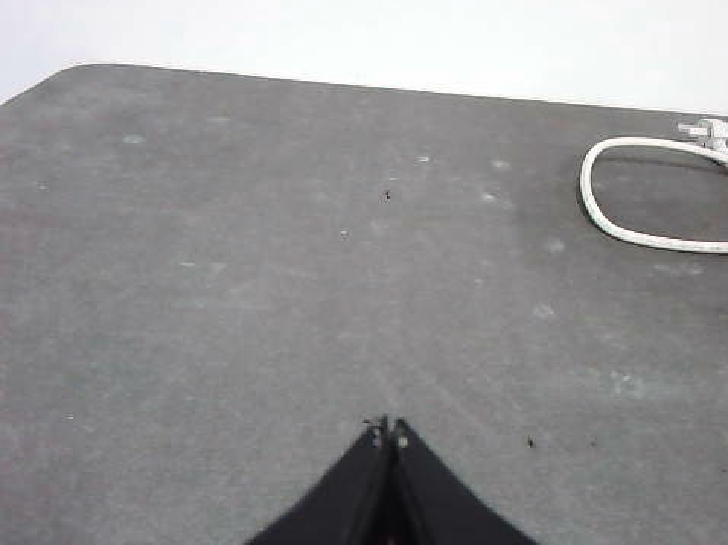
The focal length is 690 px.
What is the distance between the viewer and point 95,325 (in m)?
0.36

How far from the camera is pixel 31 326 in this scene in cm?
35.3

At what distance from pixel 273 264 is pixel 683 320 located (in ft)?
0.79

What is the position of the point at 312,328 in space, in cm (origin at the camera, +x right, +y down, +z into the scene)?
(-2.7, 3.0, 36.5)

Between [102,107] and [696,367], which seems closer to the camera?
[696,367]

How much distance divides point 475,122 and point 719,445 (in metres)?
0.43

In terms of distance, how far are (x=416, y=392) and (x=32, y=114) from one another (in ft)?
1.52

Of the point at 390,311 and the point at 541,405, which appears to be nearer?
the point at 541,405

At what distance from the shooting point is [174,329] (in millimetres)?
357

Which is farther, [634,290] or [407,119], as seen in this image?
[407,119]

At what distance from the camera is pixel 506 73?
74.1 cm

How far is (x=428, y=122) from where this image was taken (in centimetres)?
66.1

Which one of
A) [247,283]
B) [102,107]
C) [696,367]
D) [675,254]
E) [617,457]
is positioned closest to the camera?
[617,457]

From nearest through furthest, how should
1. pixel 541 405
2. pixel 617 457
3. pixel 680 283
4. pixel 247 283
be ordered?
1. pixel 617 457
2. pixel 541 405
3. pixel 247 283
4. pixel 680 283

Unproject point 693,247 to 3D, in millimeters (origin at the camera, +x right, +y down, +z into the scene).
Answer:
(223, -17, 462)

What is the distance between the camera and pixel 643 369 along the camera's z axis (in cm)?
34.9

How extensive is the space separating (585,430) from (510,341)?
0.07 meters

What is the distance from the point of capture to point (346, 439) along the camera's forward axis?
0.30m

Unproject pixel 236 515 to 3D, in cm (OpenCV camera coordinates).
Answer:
(-4.8, 9.2, 25.9)

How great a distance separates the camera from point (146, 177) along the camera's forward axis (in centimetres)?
51.5

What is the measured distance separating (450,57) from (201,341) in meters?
0.49

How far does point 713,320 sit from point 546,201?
16.5cm

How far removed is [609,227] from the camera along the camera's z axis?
48.0 centimetres
